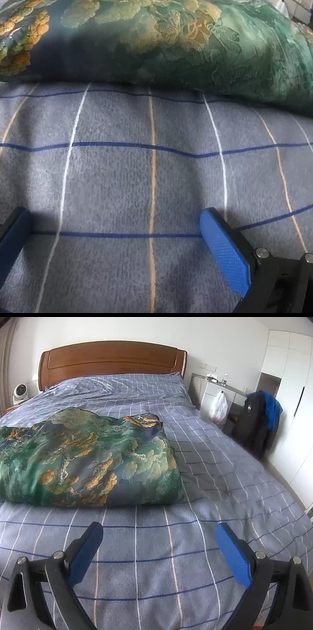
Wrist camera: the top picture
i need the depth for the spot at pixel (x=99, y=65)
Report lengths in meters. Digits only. 0.11
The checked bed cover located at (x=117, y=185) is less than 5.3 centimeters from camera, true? no
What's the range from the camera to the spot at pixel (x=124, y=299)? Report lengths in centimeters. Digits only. 7
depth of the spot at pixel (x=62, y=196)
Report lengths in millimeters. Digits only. 91
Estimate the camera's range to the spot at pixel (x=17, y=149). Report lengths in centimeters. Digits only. 10
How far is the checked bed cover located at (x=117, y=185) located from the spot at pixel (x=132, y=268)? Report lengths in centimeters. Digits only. 4
